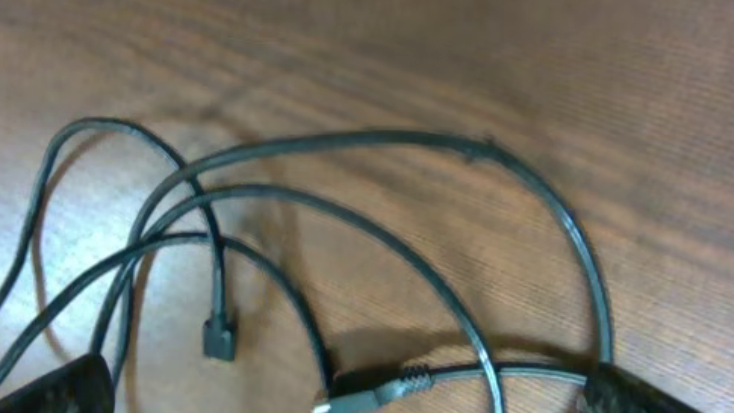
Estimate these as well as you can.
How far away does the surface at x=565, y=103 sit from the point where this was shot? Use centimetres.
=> Its depth is about 18.8 centimeters.
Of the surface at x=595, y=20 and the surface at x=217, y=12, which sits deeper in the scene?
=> The surface at x=217, y=12, it's more distant.
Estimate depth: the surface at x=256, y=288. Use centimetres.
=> Depth: 23.6 centimeters.
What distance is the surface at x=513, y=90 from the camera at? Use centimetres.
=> 19.4 centimeters, roughly.
